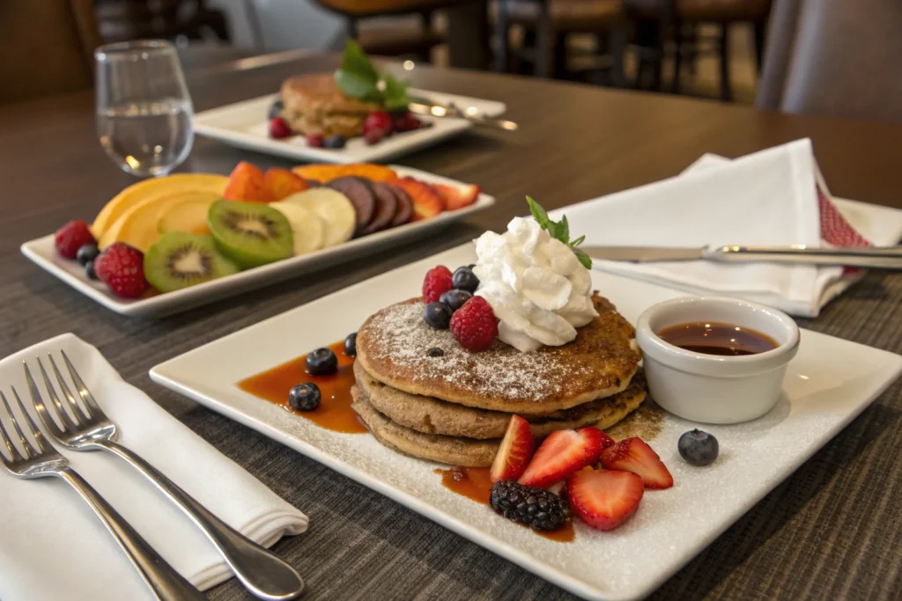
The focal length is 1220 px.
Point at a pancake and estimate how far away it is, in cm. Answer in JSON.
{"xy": [484, 418], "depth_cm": 55.6}
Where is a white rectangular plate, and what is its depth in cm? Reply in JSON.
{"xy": [248, 276], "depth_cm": 71.6}
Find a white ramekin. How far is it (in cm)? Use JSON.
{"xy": [715, 372], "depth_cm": 56.2}
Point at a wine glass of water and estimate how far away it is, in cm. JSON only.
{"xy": [143, 107], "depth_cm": 86.3}
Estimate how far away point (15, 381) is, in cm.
59.8
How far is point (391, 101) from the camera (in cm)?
100.7
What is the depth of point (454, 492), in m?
0.54
